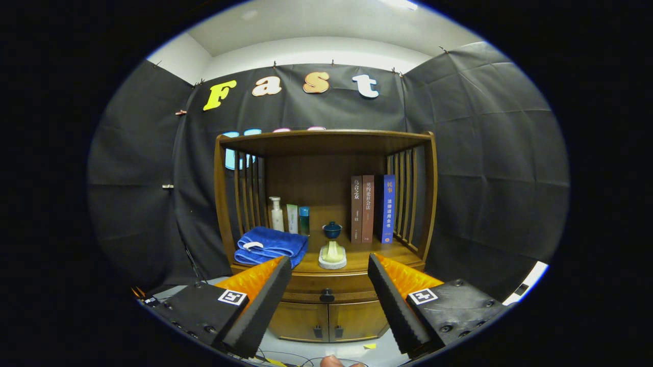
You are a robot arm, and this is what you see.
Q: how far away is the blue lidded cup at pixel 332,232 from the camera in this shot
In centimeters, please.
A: Looks like 58.6 cm.
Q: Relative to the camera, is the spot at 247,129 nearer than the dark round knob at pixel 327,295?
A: no
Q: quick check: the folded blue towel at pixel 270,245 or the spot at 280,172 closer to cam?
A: The nearer one is the folded blue towel at pixel 270,245.
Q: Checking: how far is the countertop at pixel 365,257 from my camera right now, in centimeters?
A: The camera is 44.0 cm from the countertop at pixel 365,257.
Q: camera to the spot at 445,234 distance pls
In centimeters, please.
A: It's 76.9 cm away.
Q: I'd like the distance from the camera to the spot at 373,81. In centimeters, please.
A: It's about 102.9 cm away.
